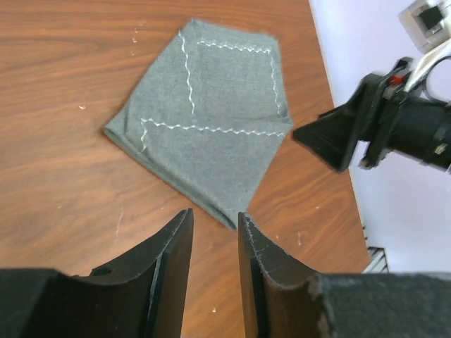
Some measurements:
> How much does the wrist need to advance for the fingertips to be even with the cloth near (204, 121)?
(A) 60 centimeters
(B) 25 centimeters
(C) 94 centimeters
(D) 38 centimeters
(B)
> Please say whether the cloth near (204, 121) lies to the right of the robot's hand.
(A) No
(B) Yes
(A)
